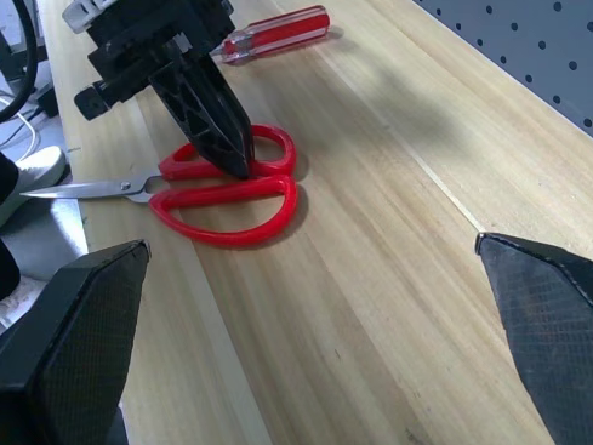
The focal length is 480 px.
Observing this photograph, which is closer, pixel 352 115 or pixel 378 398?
pixel 378 398

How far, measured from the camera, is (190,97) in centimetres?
24.2

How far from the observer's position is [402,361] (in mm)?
212

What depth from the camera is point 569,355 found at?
2.96 inches

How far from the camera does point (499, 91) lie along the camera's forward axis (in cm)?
31.9

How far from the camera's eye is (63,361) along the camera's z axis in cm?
6.4

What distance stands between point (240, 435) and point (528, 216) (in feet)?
0.59

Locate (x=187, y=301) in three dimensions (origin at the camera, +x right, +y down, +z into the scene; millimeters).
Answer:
(-53, 38, 231)

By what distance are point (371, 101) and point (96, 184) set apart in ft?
0.60

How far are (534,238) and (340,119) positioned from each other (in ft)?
0.43

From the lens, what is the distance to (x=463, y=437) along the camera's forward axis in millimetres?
194

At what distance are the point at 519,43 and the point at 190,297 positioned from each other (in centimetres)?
25.8

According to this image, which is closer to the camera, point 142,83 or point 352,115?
point 142,83

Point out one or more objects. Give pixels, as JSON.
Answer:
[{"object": "clear red handle", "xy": [277, 32]}]

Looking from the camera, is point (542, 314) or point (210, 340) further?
point (210, 340)

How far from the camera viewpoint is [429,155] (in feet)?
0.93

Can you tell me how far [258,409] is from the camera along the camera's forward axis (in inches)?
7.93

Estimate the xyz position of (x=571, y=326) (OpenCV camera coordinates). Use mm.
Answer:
(42, 16, 75)
